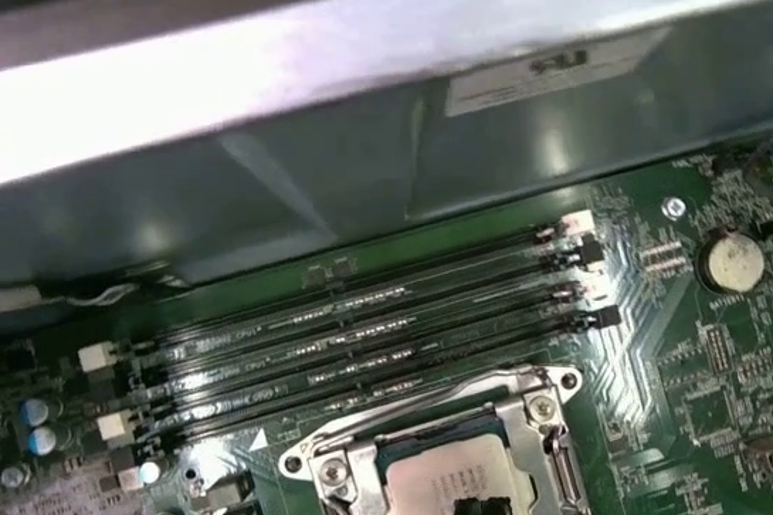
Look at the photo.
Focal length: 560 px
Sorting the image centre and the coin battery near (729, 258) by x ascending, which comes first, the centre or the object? The centre
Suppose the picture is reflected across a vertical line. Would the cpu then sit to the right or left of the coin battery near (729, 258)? Right
